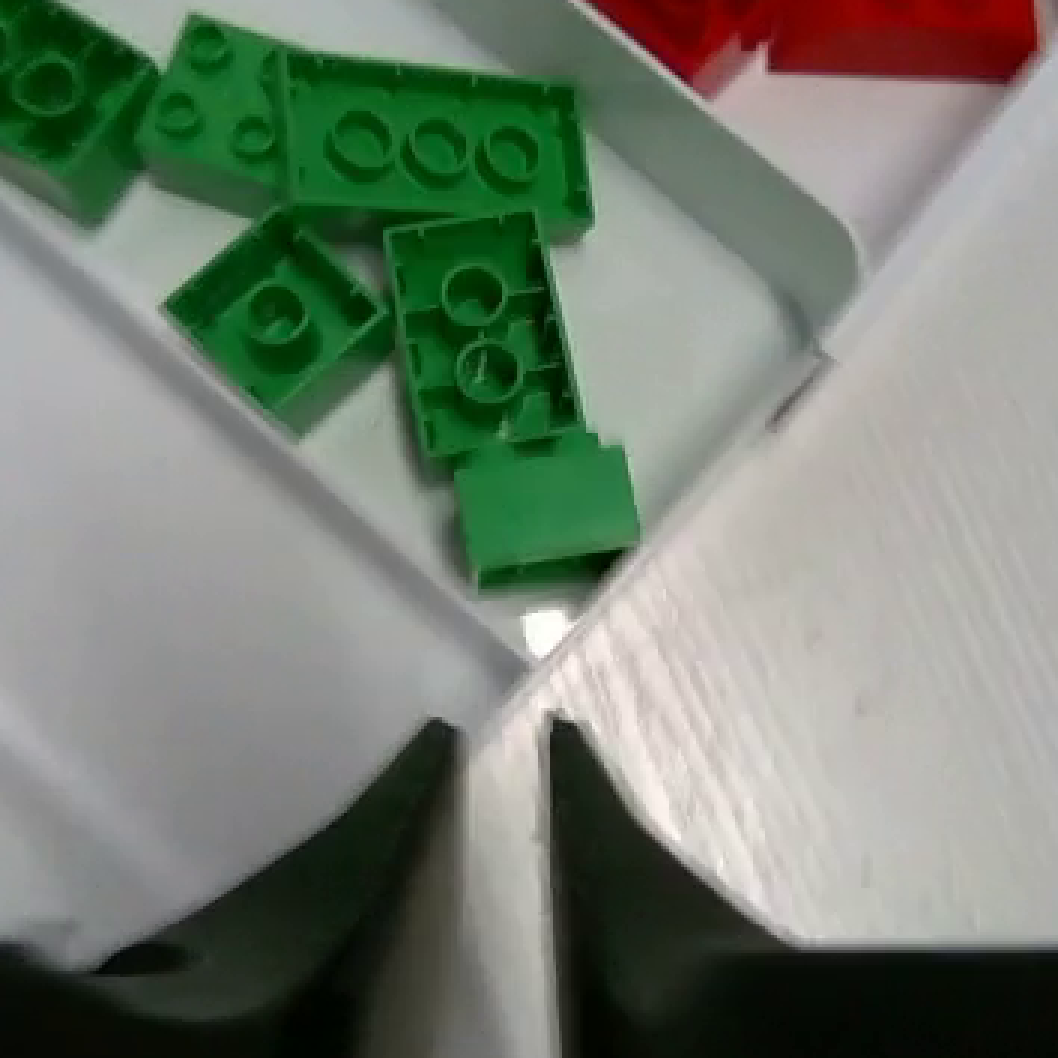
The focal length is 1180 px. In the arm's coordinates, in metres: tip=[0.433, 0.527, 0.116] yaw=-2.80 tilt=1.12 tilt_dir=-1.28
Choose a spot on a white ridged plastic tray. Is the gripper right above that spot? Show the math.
White ridged plastic tray: at (115, 632)
Spot straight below the gripper: (472, 800)
Offset right in the image: about -0.072 m
Offset up in the image: about 0.032 m
Image right, in the arm's axes = (cos(yaw), sin(yaw)) = (cos(-2.80), sin(-2.80)) = (-0.942, -0.335)
Image up, in the arm's axes = (-sin(yaw), cos(yaw)) = (0.335, -0.942)
Move = offset right * image right + offset up * image up = -0.072 * (-0.942, -0.335) + 0.032 * (0.335, -0.942) = (0.079, -0.006) m
New position = tip + move = (0.433, 0.527) + (0.079, -0.006) = (0.512, 0.521) m
Distance to move = sqrt(0.079^2 + (-0.006)^2) = 0.079 m
Lined up (within 0.02 m)? 0.079 >= 0.02, so no
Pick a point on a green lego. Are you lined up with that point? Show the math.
Green lego: at (49, 94)
Spot straight below the gripper: (472, 800)
Offset right in the image: about -0.090 m
Offset up in the image: about 0.137 m
Image right, in the arm's axes = (cos(yaw), sin(yaw)) = (cos(-2.80), sin(-2.80)) = (-0.942, -0.335)
Image up, in the arm's axes = (-sin(yaw), cos(yaw)) = (0.335, -0.942)
Move = offset right * image right + offset up * image up = -0.090 * (-0.942, -0.335) + 0.137 * (0.335, -0.942) = (0.131, -0.099) m
New position = tip + move = (0.433, 0.527) + (0.131, -0.099) = (0.564, 0.428) m
Distance to move = sqrt(0.131^2 + (-0.099)^2) = 0.164 m
Lined up (within 0.02 m)? 0.164 >= 0.02, so no
